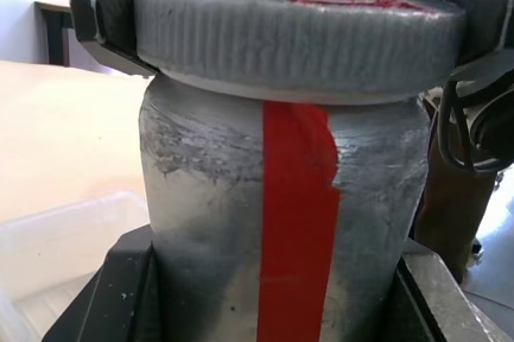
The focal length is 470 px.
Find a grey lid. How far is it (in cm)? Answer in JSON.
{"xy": [286, 37], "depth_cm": 5.5}
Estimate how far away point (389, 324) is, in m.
0.08
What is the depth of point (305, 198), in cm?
6.1
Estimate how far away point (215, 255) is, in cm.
6.7
